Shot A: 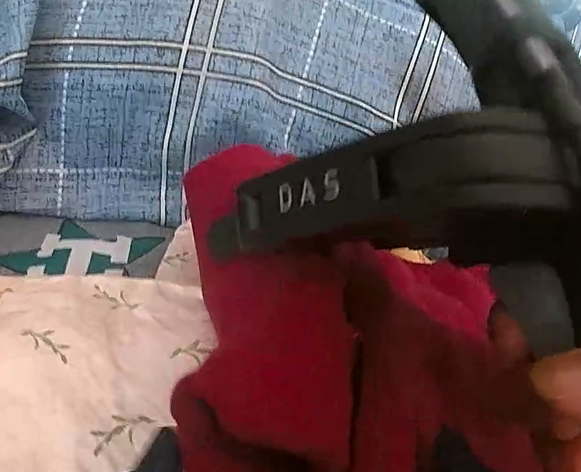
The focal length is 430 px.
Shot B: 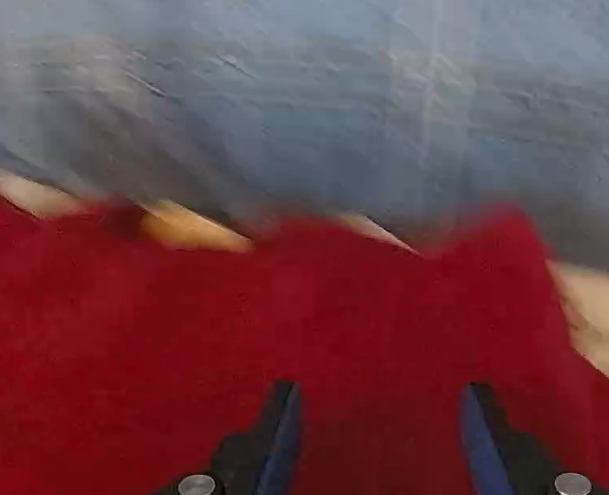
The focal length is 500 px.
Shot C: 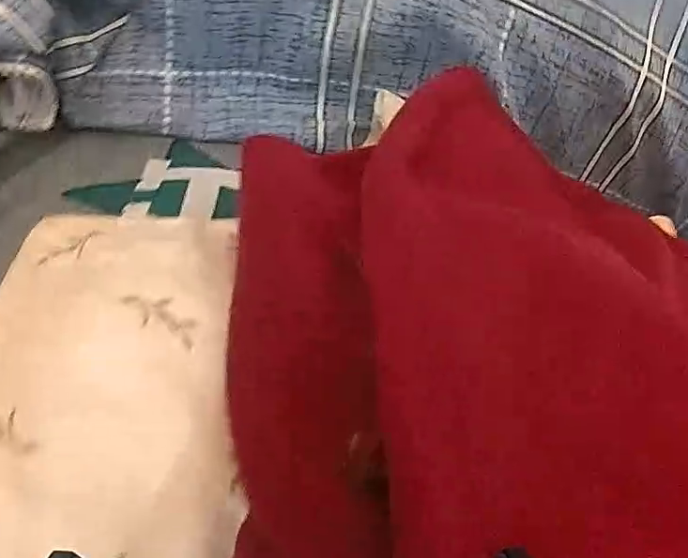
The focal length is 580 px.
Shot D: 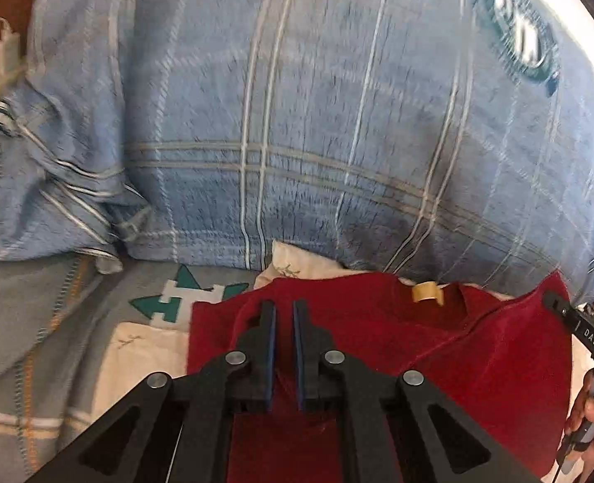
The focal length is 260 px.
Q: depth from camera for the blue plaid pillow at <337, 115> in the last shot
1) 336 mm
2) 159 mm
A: 2
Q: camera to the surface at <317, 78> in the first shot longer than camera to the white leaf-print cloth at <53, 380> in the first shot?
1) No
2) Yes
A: 2
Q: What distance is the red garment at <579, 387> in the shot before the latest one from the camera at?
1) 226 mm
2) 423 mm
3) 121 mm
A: 3
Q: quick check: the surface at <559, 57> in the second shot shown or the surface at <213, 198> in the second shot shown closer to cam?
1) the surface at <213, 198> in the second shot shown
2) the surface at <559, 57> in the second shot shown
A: 2
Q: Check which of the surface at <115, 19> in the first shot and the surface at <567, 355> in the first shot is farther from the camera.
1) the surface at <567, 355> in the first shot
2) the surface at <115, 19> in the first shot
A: 2
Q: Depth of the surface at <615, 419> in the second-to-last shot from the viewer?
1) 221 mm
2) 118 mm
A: 2
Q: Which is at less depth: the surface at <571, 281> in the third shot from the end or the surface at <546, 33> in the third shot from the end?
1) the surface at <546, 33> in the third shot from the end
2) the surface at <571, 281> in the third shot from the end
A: 1
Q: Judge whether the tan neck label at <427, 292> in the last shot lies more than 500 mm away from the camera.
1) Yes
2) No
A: 2
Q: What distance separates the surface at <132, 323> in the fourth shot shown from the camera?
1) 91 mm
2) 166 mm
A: 2
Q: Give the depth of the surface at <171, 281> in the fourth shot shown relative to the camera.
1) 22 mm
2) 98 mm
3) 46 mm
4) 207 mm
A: 4
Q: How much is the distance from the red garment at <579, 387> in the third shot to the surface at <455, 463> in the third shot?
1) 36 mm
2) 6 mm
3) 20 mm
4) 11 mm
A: 1
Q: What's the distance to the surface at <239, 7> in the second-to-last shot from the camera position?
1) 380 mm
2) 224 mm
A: 2
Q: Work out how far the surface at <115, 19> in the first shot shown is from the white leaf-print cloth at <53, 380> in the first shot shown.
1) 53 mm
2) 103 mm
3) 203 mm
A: 3
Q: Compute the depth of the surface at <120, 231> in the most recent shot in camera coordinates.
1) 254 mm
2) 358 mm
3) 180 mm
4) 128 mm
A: 3
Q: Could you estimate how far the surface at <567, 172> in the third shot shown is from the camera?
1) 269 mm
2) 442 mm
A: 1
